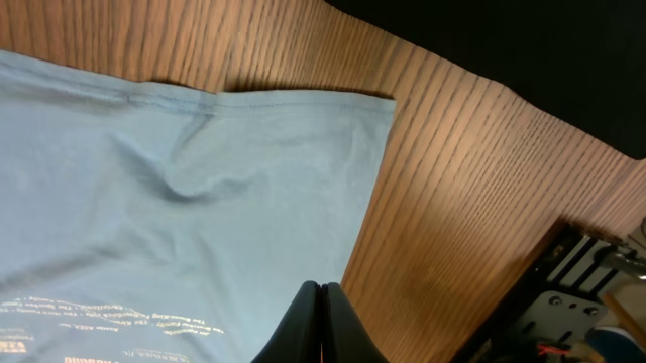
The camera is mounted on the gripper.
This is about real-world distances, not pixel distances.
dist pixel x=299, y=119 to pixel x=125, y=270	8 inches
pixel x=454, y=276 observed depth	12 inches
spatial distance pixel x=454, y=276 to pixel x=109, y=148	12 inches
